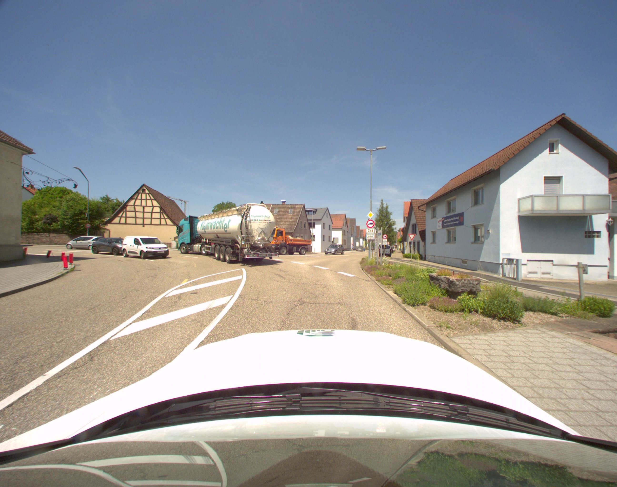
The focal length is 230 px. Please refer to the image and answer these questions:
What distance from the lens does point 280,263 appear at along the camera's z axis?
50.9 feet

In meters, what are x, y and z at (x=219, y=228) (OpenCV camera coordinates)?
(-6.92, -0.99, 17.07)

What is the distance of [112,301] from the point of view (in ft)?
19.9

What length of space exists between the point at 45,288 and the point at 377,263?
14462mm

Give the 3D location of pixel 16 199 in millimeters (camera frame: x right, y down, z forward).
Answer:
(-18440, -2635, 14352)

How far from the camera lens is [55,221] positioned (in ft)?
97.7

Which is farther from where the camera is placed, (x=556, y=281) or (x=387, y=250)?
(x=387, y=250)

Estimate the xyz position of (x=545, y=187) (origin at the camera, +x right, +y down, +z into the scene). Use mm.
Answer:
(13674, -3198, 13587)

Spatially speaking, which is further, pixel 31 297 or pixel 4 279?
pixel 4 279

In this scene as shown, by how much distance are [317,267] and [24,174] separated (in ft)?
65.1

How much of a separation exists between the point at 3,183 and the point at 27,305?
48.2ft

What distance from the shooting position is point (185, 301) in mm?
5964

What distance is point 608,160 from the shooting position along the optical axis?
1303cm

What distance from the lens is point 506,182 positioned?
537 inches

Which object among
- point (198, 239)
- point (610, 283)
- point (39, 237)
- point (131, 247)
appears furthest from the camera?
point (39, 237)

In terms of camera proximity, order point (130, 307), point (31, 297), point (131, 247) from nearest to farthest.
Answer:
point (130, 307)
point (31, 297)
point (131, 247)

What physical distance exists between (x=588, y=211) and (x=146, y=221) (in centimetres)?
4227

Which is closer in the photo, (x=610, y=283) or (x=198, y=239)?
(x=610, y=283)

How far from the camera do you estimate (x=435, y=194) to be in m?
24.6

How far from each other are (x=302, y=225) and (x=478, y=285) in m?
36.0

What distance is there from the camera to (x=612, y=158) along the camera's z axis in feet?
42.1

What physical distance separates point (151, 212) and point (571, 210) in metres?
41.3

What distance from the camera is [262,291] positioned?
723 centimetres
